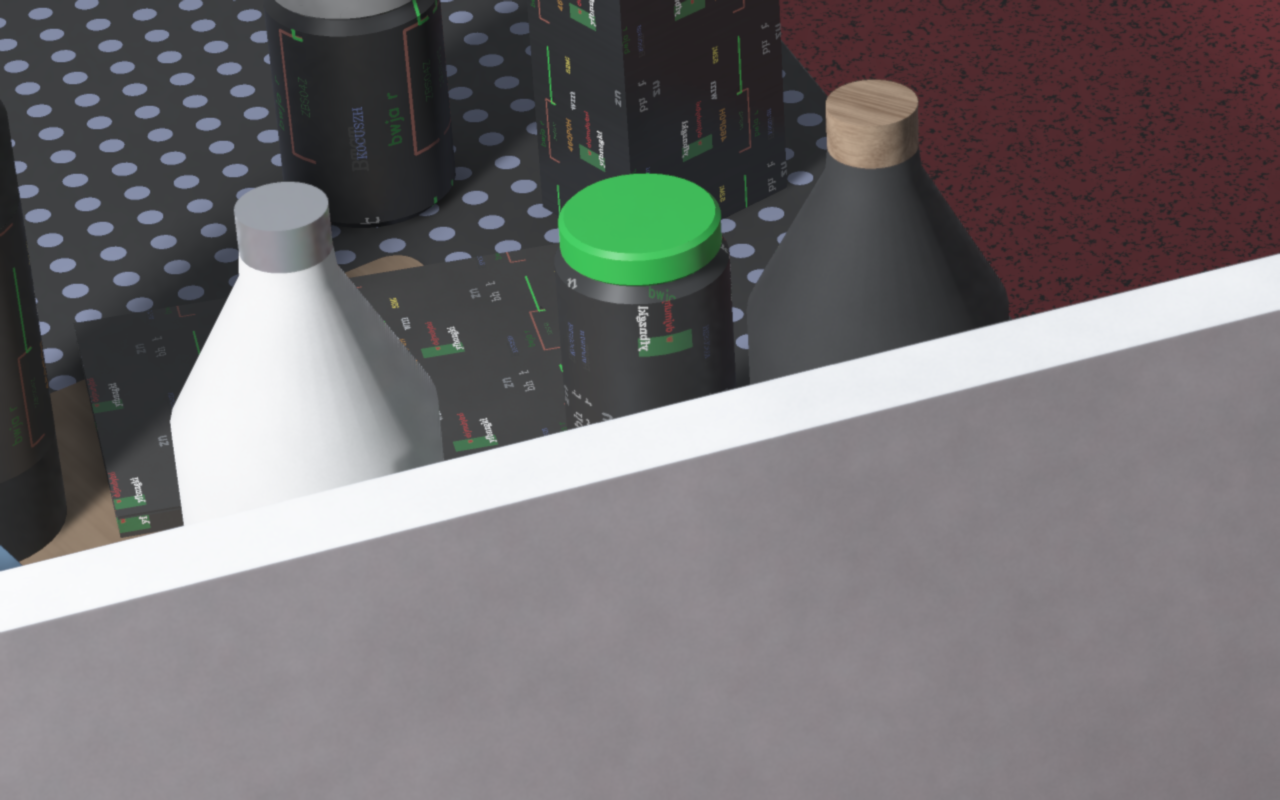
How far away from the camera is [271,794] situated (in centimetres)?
94.1

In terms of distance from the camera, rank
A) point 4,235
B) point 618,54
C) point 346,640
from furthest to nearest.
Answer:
1. point 618,54
2. point 4,235
3. point 346,640

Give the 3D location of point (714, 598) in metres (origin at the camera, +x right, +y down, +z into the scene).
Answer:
(0.016, 0.042, 0.956)

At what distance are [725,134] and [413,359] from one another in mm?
533

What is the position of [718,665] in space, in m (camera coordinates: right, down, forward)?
(0.017, 0.057, 0.966)

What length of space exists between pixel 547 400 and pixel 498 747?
92.4 centimetres

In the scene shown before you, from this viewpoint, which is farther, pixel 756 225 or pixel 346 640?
pixel 756 225

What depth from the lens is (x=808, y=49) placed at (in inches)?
142.40

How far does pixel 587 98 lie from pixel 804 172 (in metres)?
0.13

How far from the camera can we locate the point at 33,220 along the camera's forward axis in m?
2.04

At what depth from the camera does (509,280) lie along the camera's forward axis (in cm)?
195.7

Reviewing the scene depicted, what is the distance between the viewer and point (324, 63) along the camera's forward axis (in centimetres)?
197.0

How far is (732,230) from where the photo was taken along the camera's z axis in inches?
78.90

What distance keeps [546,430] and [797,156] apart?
0.841 ft

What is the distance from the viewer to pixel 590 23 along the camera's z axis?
1937mm

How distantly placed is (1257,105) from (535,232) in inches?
62.68

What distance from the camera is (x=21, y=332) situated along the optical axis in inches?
69.85

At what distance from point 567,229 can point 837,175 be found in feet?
0.94

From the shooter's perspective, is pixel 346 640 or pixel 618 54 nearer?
pixel 346 640

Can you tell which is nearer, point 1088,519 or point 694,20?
point 1088,519

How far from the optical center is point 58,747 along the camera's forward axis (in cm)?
91.6

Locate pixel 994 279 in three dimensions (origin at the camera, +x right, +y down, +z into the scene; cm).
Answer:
(11.8, -4.0, 150.6)

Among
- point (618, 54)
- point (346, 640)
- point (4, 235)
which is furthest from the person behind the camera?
point (618, 54)
